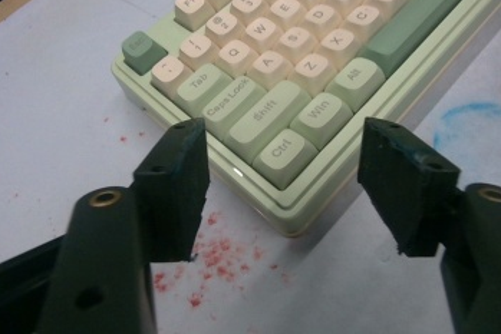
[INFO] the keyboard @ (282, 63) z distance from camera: 15 cm
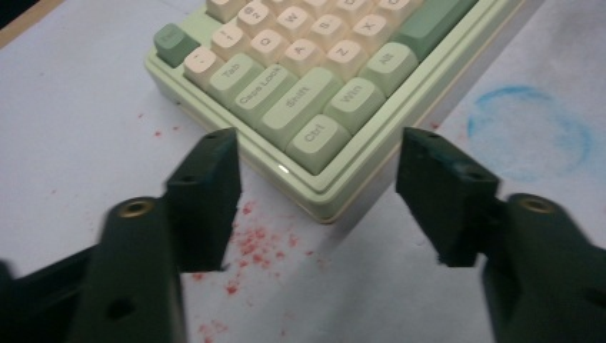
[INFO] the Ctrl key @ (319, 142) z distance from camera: 12 cm
